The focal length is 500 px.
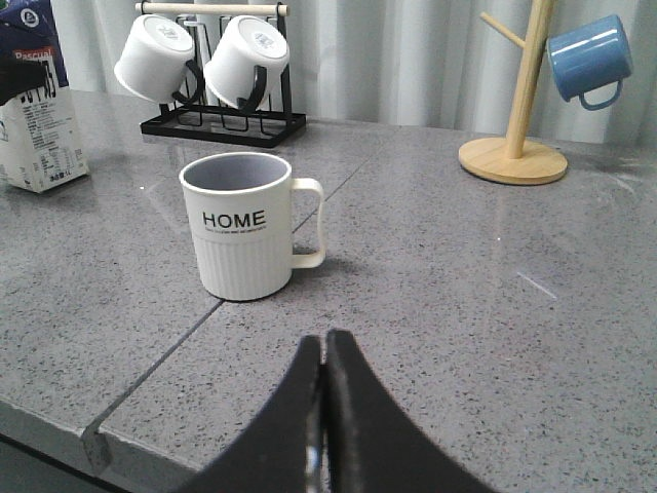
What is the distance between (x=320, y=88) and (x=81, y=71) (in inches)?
20.77

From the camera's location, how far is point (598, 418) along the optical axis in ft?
0.959

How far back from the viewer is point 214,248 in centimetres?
37.1

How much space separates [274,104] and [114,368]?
605 mm

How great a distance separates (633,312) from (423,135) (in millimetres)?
430

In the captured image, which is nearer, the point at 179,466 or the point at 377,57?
the point at 179,466

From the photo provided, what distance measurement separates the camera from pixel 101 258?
0.461 metres

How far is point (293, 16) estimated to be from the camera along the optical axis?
793 mm

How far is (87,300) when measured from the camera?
40.4 cm

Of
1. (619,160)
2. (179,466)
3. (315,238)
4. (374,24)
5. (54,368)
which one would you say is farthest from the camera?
(374,24)

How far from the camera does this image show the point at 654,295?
392 mm

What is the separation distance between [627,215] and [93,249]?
52.0 centimetres

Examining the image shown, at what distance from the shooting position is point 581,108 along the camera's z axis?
2.332ft

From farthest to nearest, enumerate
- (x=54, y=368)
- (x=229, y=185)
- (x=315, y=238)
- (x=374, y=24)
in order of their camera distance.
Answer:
(x=374, y=24)
(x=315, y=238)
(x=229, y=185)
(x=54, y=368)

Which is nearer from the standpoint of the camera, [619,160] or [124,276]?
[124,276]

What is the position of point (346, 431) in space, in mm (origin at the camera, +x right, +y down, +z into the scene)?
(3, 30, 77)

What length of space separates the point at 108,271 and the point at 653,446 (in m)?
0.409

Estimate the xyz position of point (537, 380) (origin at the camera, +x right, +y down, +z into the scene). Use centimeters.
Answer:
(13.2, 9.1, 31.8)

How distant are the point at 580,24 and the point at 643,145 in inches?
7.66

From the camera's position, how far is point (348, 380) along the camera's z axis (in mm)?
90

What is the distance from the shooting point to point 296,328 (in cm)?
36.7

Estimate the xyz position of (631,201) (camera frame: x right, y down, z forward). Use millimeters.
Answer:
(322, -35, 536)

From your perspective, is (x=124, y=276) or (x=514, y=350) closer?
(x=514, y=350)
